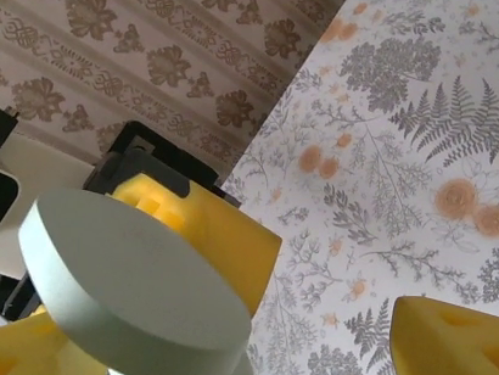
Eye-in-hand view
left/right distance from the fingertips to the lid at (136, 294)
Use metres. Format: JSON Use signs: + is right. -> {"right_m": -0.019}
